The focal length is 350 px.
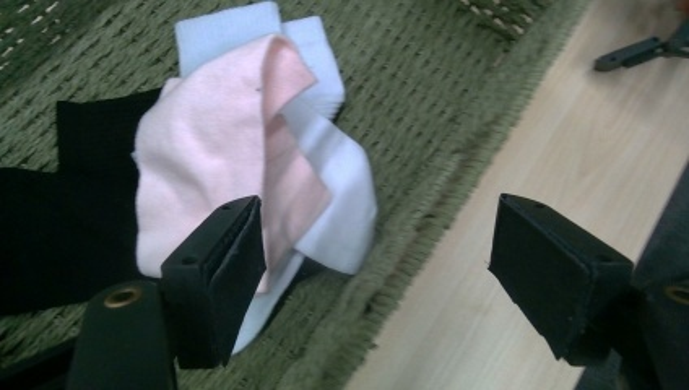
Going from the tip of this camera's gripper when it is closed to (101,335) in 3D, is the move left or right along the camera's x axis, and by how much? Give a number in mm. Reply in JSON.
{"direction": "left", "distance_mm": 48}

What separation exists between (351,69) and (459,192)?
0.528 feet

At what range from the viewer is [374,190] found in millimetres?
223

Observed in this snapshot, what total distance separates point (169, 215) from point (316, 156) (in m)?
0.09

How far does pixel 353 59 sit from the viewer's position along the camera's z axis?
0.843ft

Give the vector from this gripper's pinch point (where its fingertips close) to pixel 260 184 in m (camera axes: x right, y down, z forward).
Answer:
(-0.049, -0.013, 0.051)

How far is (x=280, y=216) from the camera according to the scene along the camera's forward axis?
18.6 centimetres

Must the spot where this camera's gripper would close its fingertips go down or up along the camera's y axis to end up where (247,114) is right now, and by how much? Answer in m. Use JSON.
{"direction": "up", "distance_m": 0.045}

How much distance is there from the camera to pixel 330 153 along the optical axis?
22.7 cm

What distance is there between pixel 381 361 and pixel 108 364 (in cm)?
20.5

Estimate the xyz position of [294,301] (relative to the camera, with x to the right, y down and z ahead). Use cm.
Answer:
(-3.1, 6.5, 21.8)

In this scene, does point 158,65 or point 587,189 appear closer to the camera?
point 158,65

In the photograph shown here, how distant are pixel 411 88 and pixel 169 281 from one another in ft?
0.76

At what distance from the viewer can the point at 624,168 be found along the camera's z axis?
0.28 metres

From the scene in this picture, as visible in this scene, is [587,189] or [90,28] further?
[587,189]

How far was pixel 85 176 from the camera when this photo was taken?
202mm

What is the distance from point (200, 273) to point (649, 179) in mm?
350

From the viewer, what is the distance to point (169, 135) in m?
0.17

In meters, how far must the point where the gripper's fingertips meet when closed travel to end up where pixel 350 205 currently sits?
0.10

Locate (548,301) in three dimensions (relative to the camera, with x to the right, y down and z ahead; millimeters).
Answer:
(45, 23, 77)

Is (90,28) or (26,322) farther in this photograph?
(90,28)

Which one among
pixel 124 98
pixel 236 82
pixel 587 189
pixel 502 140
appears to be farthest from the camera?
pixel 587 189

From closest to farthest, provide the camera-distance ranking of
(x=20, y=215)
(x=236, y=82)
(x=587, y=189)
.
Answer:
(x=236, y=82)
(x=20, y=215)
(x=587, y=189)

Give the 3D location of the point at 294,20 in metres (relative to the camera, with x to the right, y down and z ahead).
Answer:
(-0.036, -0.128, 0.256)

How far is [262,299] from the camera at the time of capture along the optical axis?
19.9cm

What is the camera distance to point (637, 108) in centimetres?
29.4

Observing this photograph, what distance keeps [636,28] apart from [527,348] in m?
0.29
